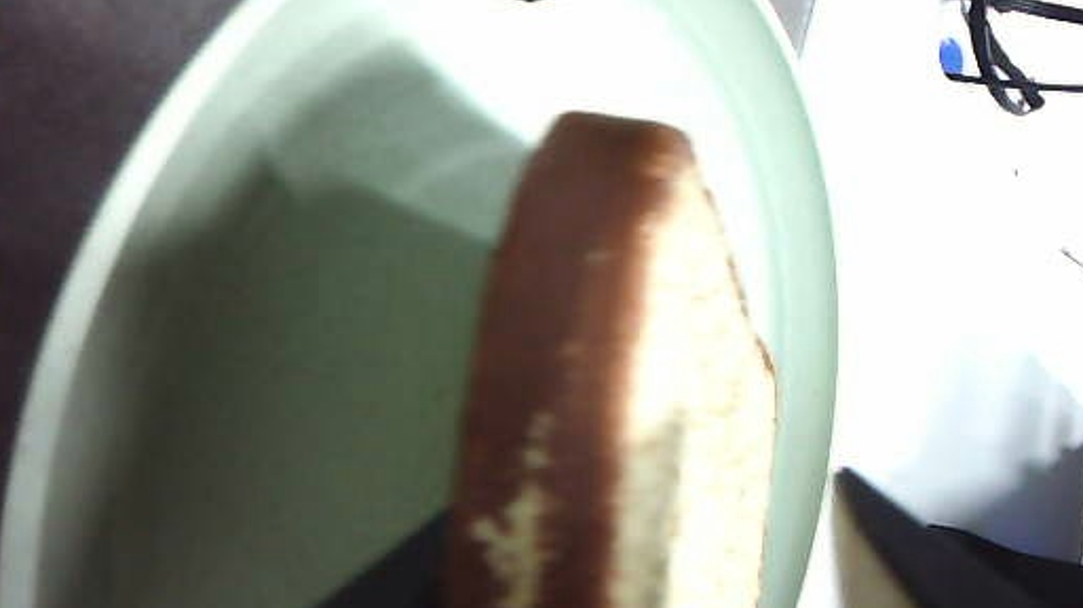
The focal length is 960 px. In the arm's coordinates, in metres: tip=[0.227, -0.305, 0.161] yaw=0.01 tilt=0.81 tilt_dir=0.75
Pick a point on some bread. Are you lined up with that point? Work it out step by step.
Bread: at (611, 482)
Where the gripper would land if it went straight down: (679, 497)
Gap right in the image ≈ -0.033 m
Gap up in the image ≈ 0.004 m
Image right, in the arm's axes = (cos(yaw), sin(yaw)) = (cos(0.01), sin(0.01)) = (1.000, 0.010)
Image up, in the arm's axes = (-sin(yaw), cos(yaw)) = (-0.010, 1.000)
Move = gap right * image right + gap up * image up = -0.033 * (1.000, 0.010) + 0.004 * (-0.010, 1.000) = (-0.033, 0.004) m
New position = tip + move = (0.227, -0.305) + (-0.033, 0.004) = (0.194, -0.301) m
Length of the move = sqrt((-0.033)^2 + 0.004^2) = 0.033 m
Lined up (within 0.02 m)? 0.033 >= 0.02, so no
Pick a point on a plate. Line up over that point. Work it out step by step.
Plate: at (241, 412)
Where the gripper would land if it went straight down: (679, 497)
Gap right in the image ≈ -0.045 m
Gap up in the image ≈ 0.011 m
Image right, in the arm's axes = (cos(yaw), sin(yaw)) = (cos(0.01), sin(0.01)) = (1.000, 0.010)
Image up, in the arm's axes = (-sin(yaw), cos(yaw)) = (-0.010, 1.000)
Move = gap right * image right + gap up * image up = -0.045 * (1.000, 0.010) + 0.011 * (-0.010, 1.000) = (-0.045, 0.011) m
New position = tip + move = (0.227, -0.305) + (-0.045, 0.011) = (0.182, -0.294) m
Length of the move = sqrt((-0.045)^2 + 0.011^2) = 0.046 m
Lined up before moving (within 0.02 m)? 0.046 >= 0.02, so no
